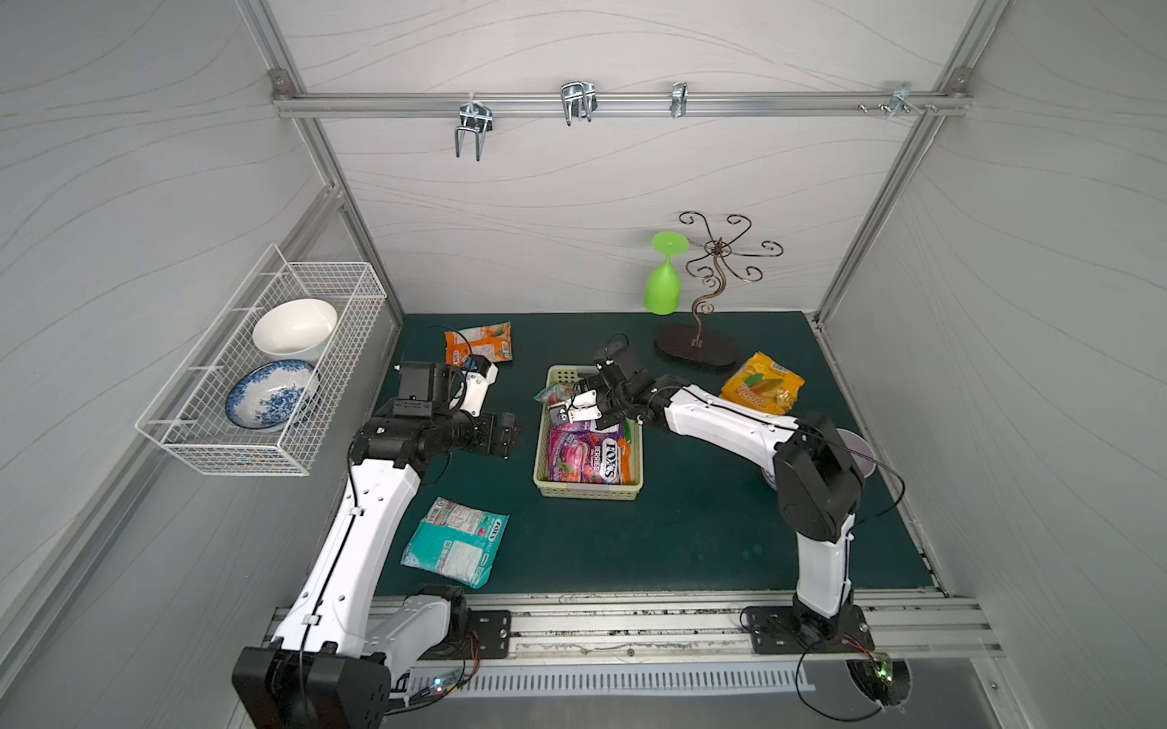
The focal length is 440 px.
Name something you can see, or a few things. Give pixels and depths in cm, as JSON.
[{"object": "orange Fox's candy bag", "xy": [493, 341], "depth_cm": 116.3}, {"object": "teal candy bag back side", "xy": [459, 541], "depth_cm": 83.0}, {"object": "yellow mango candy bag", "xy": [761, 382], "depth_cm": 104.9}, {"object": "green plastic wine glass", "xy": [661, 293], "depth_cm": 97.9}, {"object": "dark bronze cup tree stand", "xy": [715, 261], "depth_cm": 95.9}, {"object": "white bowl", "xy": [298, 328], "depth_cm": 73.0}]
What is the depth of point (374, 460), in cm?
48.7
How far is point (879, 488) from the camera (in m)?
0.954
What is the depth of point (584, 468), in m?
0.899
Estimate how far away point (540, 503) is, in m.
0.897
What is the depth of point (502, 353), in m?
1.139
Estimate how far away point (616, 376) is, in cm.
72.3
